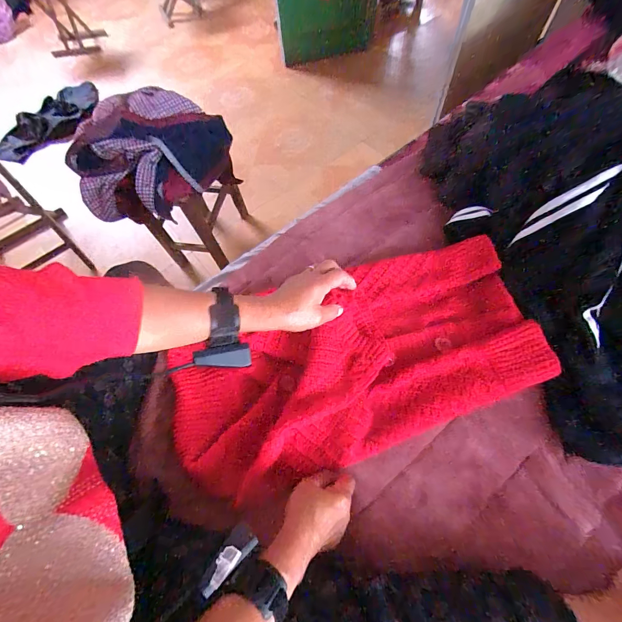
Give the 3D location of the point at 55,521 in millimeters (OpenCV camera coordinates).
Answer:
(-203, 168, 261)

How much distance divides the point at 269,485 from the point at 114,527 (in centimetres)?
20.7

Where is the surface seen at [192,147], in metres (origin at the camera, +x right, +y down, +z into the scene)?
(-0.380, -0.522, 1.046)

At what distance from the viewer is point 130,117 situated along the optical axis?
95.1 centimetres

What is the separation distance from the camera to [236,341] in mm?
416

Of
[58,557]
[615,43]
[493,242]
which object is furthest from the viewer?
[615,43]

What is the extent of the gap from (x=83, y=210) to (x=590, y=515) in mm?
2509

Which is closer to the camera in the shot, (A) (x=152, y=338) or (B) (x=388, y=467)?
(A) (x=152, y=338)

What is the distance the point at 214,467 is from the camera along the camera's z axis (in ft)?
1.519

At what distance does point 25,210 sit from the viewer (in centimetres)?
123.2

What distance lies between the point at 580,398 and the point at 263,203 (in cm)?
171.4

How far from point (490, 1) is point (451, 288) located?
1.333m

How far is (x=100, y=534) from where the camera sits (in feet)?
0.913

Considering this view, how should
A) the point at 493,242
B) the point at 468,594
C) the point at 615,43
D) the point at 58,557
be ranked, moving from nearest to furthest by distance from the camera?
the point at 58,557 → the point at 468,594 → the point at 493,242 → the point at 615,43

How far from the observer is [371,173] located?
2.370ft

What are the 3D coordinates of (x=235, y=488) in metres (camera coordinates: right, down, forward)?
(-0.104, 0.245, 0.453)

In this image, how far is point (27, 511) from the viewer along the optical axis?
245 millimetres

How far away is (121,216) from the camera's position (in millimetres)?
1033

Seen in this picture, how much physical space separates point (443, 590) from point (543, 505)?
0.199 metres

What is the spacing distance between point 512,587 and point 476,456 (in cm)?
15.2

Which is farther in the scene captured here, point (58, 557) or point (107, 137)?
point (107, 137)

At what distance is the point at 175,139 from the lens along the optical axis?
102.4 centimetres

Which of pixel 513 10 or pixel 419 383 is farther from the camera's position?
pixel 513 10
